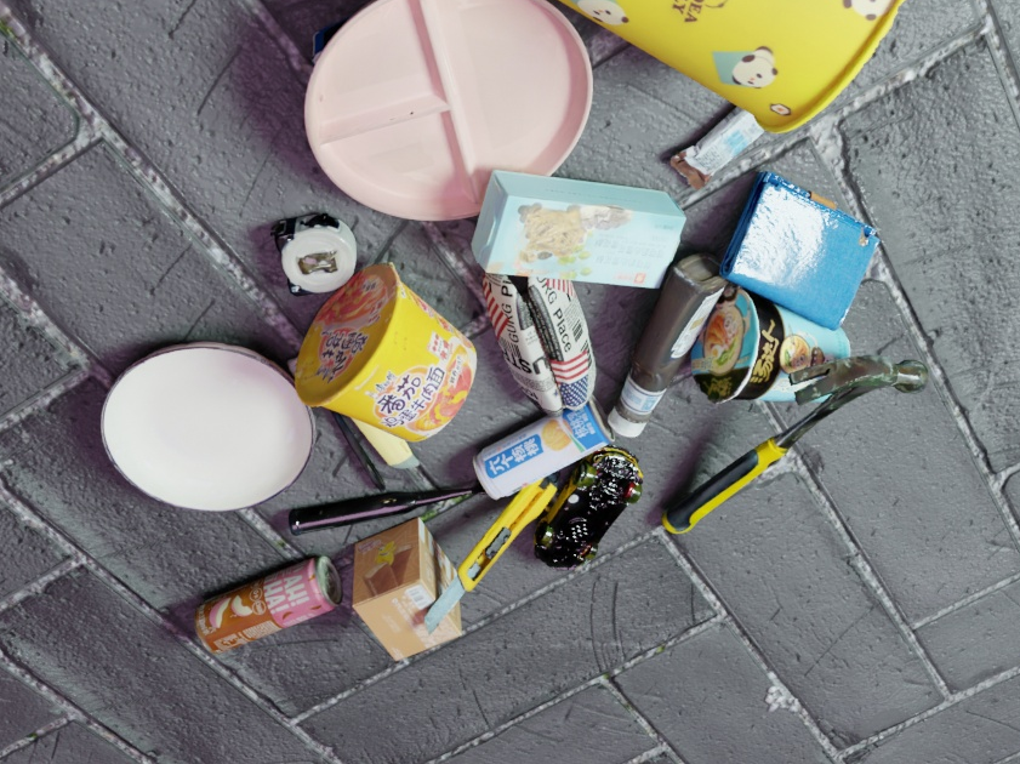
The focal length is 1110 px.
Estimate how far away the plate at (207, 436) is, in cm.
104.2
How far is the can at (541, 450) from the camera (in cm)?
109.6
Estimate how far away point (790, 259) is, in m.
0.98
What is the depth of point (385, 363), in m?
0.93
